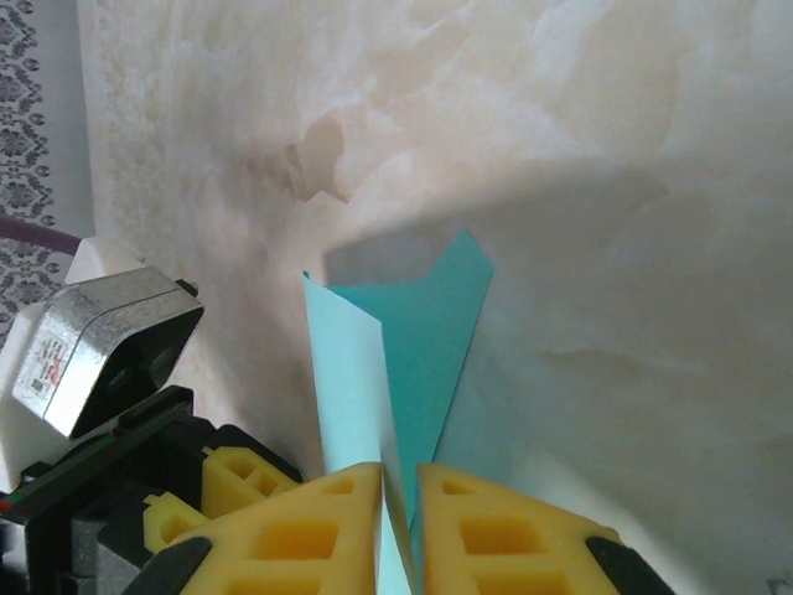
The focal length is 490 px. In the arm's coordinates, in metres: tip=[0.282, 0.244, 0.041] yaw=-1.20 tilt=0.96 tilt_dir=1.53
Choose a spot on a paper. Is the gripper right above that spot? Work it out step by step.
Paper: at (400, 331)
Going straight down, the gripper lands at: (505, 445)
Offset right in the picture ≈ -0.027 m
Offset up in the picture ≈ 0.024 m
Picture right, in the arm's axes = (cos(yaw), sin(yaw)) = (cos(-1.20), sin(-1.20)) = (0.362, -0.932)
Picture up, in the arm's axes = (-sin(yaw), cos(yaw)) = (0.932, 0.362)
Move = offset right * picture right + offset up * picture up = -0.027 * (0.362, -0.932) + 0.024 * (0.932, 0.362) = (0.013, 0.034) m
New position = tip + move = (0.282, 0.244) + (0.013, 0.034) = (0.295, 0.278) m
Length of the move = sqrt(0.013^2 + 0.034^2) = 0.036 m
Lined up (within 0.02 m)? 0.036 >= 0.02, so no
